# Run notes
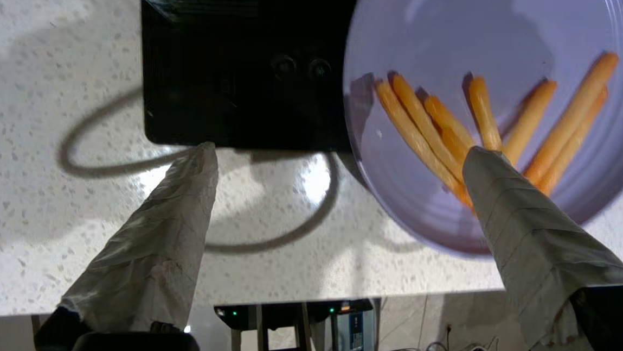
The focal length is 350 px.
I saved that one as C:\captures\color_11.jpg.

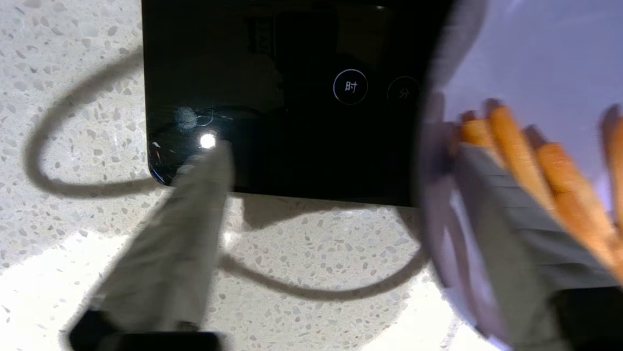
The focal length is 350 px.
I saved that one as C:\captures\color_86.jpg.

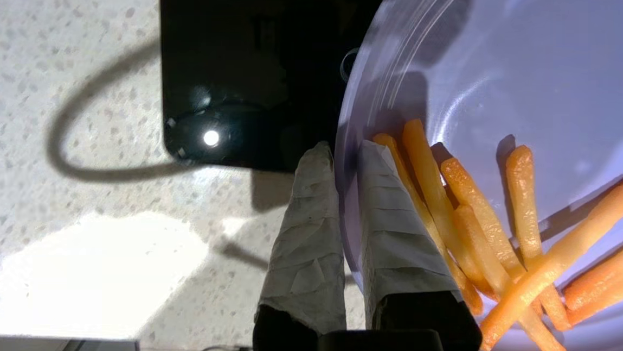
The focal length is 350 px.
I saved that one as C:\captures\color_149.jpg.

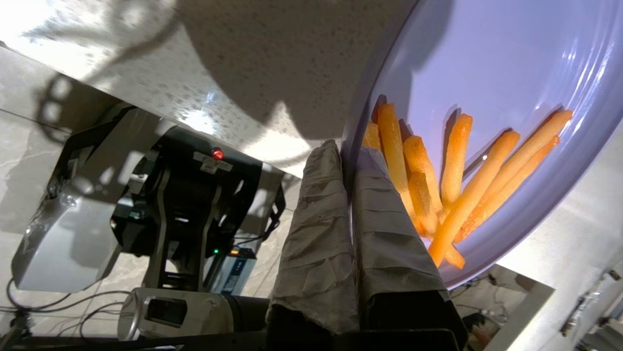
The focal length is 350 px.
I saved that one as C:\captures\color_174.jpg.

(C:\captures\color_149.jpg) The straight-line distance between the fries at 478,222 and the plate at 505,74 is 57mm.
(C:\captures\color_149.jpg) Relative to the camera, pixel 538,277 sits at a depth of 144mm.
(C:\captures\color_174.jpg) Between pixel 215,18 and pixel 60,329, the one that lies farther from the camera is pixel 60,329.
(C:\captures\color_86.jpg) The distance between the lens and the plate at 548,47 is 122mm.
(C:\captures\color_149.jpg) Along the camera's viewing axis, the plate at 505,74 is 133mm out.
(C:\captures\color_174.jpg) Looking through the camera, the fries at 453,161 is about 168mm away.
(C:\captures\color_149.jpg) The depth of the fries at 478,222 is 140mm.
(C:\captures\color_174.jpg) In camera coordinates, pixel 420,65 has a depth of 139mm.
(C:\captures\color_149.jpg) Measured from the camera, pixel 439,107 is 136mm away.
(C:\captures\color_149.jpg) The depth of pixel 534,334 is 149mm.
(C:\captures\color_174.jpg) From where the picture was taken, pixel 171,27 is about 177mm away.
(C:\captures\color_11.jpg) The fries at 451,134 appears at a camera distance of 203mm.
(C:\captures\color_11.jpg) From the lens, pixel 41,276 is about 188mm away.
